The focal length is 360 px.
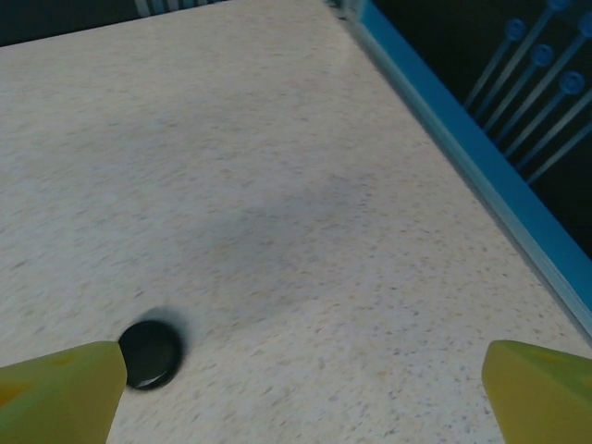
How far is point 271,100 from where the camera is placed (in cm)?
39.2

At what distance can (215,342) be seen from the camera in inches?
10.70

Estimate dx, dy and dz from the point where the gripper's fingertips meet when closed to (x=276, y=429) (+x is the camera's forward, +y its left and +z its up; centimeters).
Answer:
(15.4, 1.6, -10.6)

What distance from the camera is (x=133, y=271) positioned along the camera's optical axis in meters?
0.29

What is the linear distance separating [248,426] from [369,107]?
32.5 cm

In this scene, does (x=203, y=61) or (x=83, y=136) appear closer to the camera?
(x=83, y=136)

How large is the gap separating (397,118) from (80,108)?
334mm

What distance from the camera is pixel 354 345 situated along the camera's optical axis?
277 mm

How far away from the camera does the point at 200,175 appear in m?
0.34

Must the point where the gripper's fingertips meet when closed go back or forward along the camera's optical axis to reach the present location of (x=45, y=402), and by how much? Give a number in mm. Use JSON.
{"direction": "back", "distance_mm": 26}

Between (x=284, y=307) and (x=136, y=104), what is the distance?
0.27m

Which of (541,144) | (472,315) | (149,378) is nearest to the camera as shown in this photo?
(149,378)

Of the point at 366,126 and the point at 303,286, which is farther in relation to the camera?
the point at 366,126

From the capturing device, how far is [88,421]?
0.08 m

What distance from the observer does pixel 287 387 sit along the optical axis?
260mm

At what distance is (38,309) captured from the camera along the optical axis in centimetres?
27.6

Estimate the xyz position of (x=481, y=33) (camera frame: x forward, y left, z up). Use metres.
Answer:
(0.360, -0.185, 0.193)

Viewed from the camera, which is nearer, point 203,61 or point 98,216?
point 98,216

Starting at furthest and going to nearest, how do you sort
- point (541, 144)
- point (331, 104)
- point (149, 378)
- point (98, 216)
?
point (331, 104)
point (541, 144)
point (98, 216)
point (149, 378)

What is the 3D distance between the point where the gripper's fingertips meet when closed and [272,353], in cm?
18.9

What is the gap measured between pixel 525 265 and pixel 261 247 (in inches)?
9.18

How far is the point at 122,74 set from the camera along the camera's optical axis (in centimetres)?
39.8

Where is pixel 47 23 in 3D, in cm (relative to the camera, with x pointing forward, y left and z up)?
(41.4, 28.8, 23.3)

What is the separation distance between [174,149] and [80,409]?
309 mm

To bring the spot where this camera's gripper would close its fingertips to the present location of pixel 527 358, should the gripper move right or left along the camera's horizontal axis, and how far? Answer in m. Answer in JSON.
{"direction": "right", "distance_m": 0.048}

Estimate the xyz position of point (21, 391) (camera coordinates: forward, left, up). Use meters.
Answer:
(0.067, 0.052, -0.031)

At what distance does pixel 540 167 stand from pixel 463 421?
0.24m
